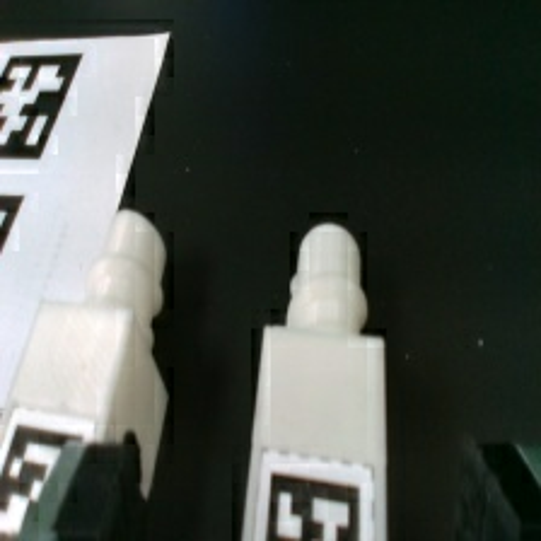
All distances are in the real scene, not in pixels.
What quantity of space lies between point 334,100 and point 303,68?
0.021m

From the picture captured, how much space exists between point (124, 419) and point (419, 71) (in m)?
0.148

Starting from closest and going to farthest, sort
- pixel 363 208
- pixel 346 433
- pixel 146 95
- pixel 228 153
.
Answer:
pixel 346 433 → pixel 363 208 → pixel 228 153 → pixel 146 95

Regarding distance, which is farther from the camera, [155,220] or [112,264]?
[155,220]

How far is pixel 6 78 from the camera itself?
0.213 meters

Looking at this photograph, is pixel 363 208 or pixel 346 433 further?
pixel 363 208

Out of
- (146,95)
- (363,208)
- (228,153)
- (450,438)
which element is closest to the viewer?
(450,438)

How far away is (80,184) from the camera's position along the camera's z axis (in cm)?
17.3

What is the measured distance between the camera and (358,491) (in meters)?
0.082

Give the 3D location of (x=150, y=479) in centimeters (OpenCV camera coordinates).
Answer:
(-3.8, 3.7, 11.8)

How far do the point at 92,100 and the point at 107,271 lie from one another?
10.0 cm

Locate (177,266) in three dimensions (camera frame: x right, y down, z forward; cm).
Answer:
(-3.8, 0.0, 15.0)

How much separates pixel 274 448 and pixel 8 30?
0.241 metres

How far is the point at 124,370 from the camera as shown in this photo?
0.335 feet

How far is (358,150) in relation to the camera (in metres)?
0.161

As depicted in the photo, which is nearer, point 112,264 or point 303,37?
point 112,264

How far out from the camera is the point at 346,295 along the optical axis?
0.108 meters

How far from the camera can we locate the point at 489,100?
0.162 metres

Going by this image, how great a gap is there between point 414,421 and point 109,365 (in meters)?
0.088

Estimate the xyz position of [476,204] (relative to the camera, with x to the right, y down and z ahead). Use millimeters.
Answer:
(76, -13, 143)

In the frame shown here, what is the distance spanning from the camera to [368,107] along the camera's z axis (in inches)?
6.68

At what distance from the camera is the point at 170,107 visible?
7.34 inches

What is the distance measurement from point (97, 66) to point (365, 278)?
15.9cm
